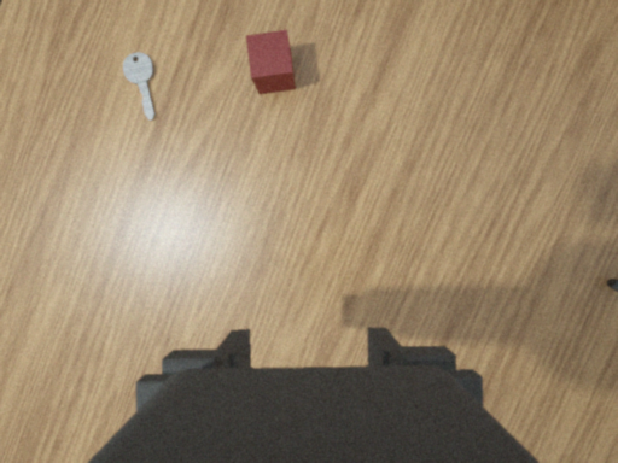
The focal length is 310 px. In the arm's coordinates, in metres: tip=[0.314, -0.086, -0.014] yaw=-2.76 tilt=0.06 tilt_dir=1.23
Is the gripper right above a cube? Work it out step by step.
Cube: pixel (270, 62)
Going straight down, the gripper lands at: (313, 303)
Error right in the picture ≈ -0.022 m
Error up in the picture ≈ 0.147 m
Picture right, in the arm's axes = (cos(yaw), sin(yaw)) = (cos(-2.76), sin(-2.76)) = (-0.928, -0.372)
Picture up, in the arm's axes = (-sin(yaw), cos(yaw)) = (0.372, -0.928)
Move = error right × picture right + error up × picture up = -0.022 × (-0.928, -0.372) + 0.147 × (0.372, -0.928) = (0.075, -0.128) m
New position = tip + move = (0.314, -0.086) + (0.075, -0.128) = (0.389, -0.214) m
Length of the move = √(0.075² + (-0.128)²) = 0.148 m
Lined up (within 0.02 m)? 0.148 ≥ 0.02, so no
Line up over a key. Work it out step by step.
Key: pixel (141, 78)
Going straight down, the gripper lands at: (313, 303)
Error right in the picture ≈ -0.110 m
Error up in the picture ≈ 0.148 m
Picture right, in the arm's axes = (cos(yaw), sin(yaw)) = (cos(-2.76), sin(-2.76)) = (-0.928, -0.372)
Picture up, in the arm's axes = (-sin(yaw), cos(yaw)) = (0.372, -0.928)
Move = error right × picture right + error up × picture up = -0.110 × (-0.928, -0.372) + 0.148 × (0.372, -0.928) = (0.157, -0.096) m
New position = tip + move = (0.314, -0.086) + (0.157, -0.096) = (0.471, -0.182) m
Length of the move = √(0.157² + (-0.096)²) = 0.184 m
Already lined up (within 0.02 m)? 0.184 ≥ 0.02, so no
